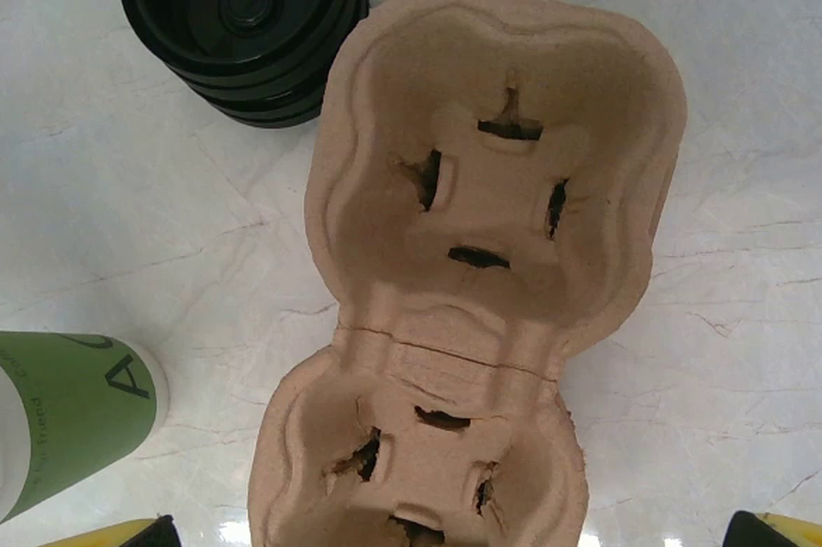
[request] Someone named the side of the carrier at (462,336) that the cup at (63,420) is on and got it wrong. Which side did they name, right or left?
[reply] right
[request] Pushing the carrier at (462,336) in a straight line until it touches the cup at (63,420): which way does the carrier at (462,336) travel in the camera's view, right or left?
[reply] left
